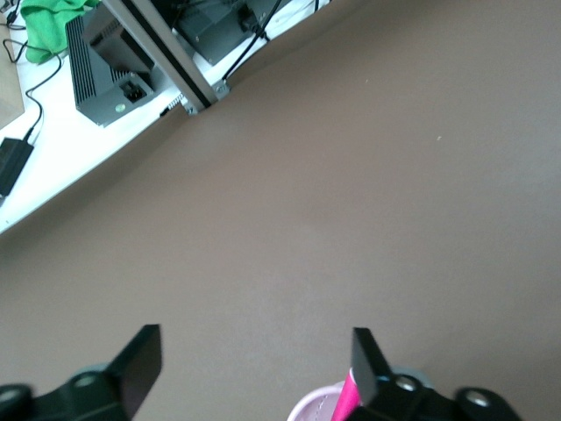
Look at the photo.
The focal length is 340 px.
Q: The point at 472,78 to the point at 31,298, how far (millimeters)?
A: 697 millimeters
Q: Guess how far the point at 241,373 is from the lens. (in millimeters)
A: 378 millimeters
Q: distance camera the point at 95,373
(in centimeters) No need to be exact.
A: 11 centimeters
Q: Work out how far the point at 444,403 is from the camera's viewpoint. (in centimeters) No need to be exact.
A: 10 centimeters
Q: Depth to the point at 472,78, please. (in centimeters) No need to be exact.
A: 42 centimeters
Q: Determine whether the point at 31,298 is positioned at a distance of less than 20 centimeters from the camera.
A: no
